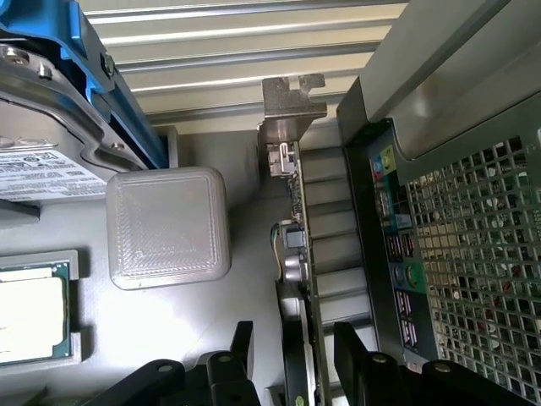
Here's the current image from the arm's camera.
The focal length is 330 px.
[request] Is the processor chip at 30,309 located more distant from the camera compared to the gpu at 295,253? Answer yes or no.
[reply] yes
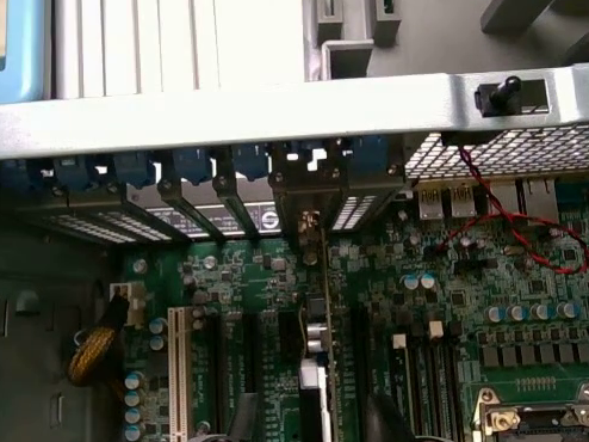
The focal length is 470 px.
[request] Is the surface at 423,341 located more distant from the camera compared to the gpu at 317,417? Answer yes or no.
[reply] yes
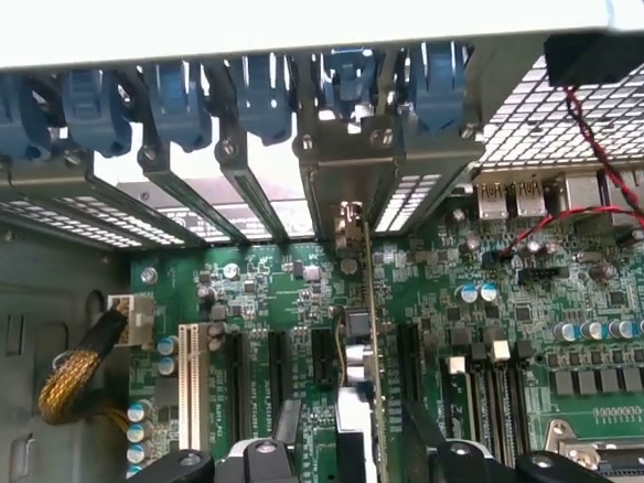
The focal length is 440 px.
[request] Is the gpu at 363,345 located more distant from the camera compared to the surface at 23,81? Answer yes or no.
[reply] yes
